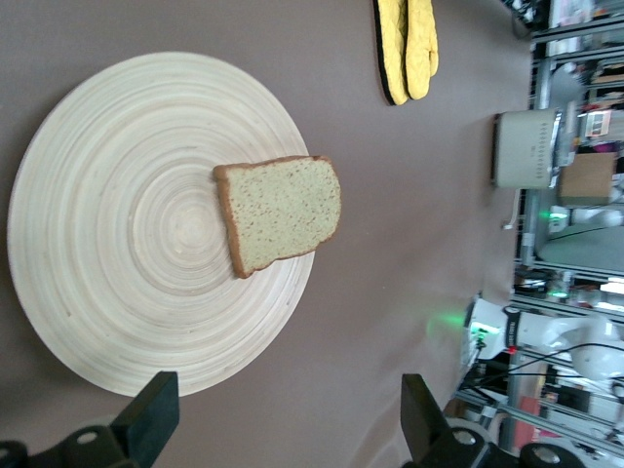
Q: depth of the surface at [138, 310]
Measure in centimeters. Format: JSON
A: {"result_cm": 32.2}
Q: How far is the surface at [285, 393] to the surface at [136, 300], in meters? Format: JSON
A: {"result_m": 0.275}
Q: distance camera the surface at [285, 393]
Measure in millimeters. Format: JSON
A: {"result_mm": 515}
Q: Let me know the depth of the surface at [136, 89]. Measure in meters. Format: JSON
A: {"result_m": 0.283}
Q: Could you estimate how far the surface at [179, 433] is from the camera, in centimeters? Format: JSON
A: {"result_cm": 38.7}
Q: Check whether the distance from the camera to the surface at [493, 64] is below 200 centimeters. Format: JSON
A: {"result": true}
